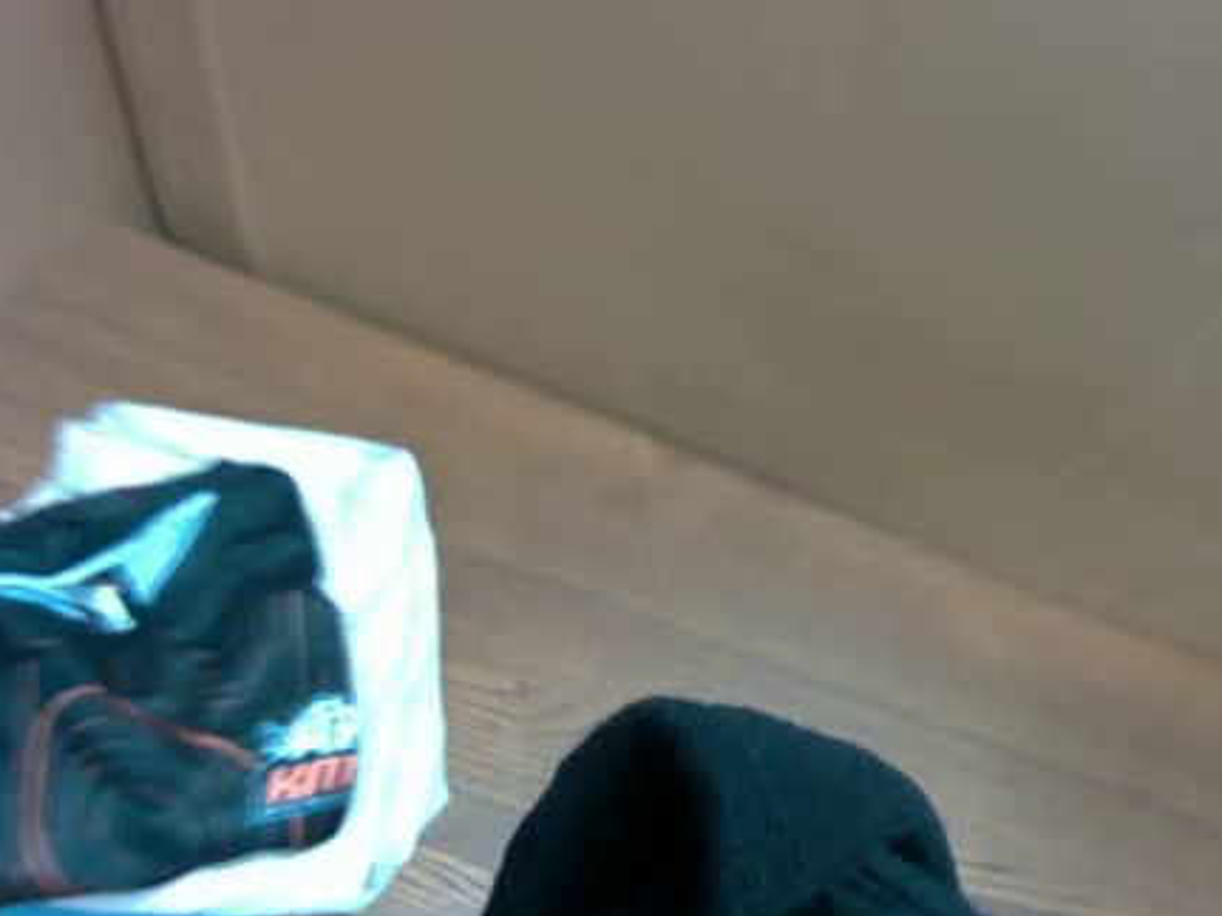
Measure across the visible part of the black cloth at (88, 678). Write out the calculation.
Physical size: about 20.5 cm
Edge pixels: (45, 507), (142, 887)
Size in the image = sqrt((142 - 45)^2 + (887 - 507)^2) = 392 px
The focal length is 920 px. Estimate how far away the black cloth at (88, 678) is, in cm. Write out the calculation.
Distance = focal length * physical size / size in the image = 920 * 20.5 / 392 = 48.1 cm
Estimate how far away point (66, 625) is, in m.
0.454
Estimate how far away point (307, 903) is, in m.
0.483
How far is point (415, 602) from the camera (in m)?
0.580
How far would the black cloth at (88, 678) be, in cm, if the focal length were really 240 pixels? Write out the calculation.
Distance = focal length * physical size / size in the image = 240 * 20.5 / 392 = 12.6 cm
